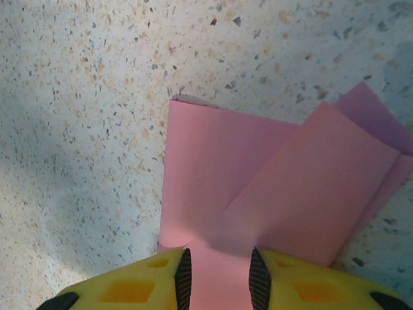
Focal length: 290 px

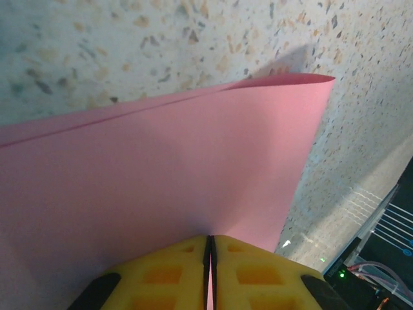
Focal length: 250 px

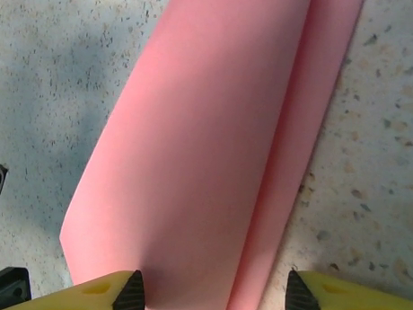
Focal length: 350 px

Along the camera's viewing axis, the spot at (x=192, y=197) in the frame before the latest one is 7.3cm out.
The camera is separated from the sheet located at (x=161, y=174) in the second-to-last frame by 6.2cm.
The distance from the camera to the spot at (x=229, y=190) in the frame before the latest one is 8.4cm.
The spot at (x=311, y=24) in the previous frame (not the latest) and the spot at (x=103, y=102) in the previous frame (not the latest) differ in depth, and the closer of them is the spot at (x=103, y=102) in the previous frame (not the latest).
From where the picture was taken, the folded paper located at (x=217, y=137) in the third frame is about 9.1cm away.
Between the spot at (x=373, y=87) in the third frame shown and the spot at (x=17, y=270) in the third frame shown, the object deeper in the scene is the spot at (x=17, y=270) in the third frame shown.
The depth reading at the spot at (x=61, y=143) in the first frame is 16.0cm.
